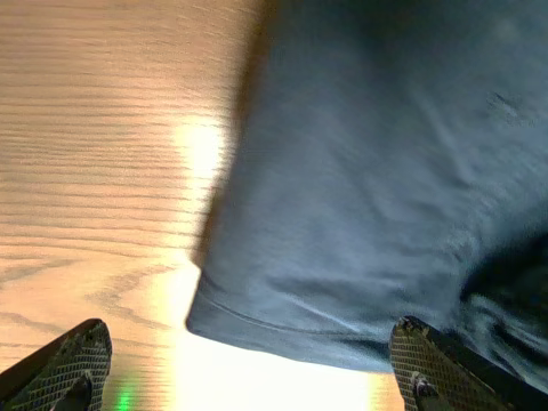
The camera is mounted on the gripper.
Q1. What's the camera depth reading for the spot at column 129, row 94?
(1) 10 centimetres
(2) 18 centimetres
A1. 2

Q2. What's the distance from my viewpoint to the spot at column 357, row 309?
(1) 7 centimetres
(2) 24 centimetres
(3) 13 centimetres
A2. 2

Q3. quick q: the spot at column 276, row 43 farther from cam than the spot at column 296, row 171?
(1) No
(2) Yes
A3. 1

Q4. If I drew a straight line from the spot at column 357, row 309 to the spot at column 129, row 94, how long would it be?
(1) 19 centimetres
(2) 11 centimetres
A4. 1

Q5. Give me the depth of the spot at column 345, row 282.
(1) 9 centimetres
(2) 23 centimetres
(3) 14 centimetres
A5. 2

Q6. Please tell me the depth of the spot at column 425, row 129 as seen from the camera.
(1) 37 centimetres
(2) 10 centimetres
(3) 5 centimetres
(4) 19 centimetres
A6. 4

